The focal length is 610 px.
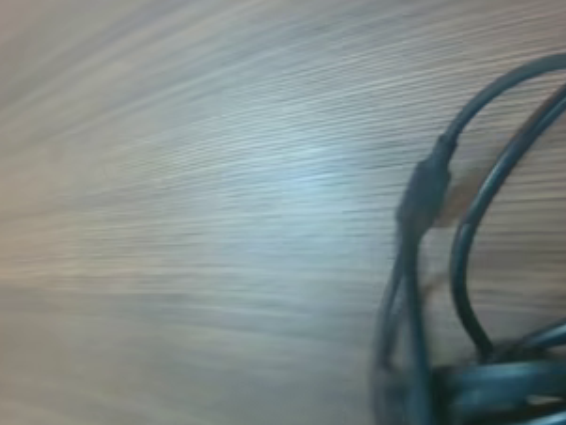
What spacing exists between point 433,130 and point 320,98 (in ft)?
0.176

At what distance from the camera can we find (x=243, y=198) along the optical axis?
284 mm

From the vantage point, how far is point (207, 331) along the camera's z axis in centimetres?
29.3

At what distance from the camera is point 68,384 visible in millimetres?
374

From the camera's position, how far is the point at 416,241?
225 millimetres

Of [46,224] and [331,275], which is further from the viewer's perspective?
[46,224]

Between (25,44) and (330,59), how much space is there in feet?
0.962

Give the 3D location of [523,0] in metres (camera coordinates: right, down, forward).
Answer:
(0.077, -0.068, 0.207)

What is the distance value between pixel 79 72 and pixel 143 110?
0.269 feet

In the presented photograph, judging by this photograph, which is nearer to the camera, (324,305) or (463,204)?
(463,204)

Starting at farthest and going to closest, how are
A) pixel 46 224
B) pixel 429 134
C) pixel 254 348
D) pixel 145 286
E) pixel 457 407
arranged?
1. pixel 46 224
2. pixel 145 286
3. pixel 254 348
4. pixel 429 134
5. pixel 457 407

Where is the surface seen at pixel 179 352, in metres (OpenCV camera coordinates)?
(-0.053, 0.071, 0.306)

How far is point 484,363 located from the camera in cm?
20.5

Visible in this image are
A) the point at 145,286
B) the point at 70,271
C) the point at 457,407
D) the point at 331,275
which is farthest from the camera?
the point at 70,271

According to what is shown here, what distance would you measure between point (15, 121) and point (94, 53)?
113 mm

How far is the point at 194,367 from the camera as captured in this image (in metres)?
0.297

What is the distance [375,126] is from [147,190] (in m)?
0.145

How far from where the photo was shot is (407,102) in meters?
0.232

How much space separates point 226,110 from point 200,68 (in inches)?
1.25

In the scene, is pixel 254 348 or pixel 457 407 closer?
pixel 457 407

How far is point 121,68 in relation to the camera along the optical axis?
0.358 m

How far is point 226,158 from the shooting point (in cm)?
29.3

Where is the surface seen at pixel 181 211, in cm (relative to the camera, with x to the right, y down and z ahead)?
(-5.3, 0.0, 31.2)
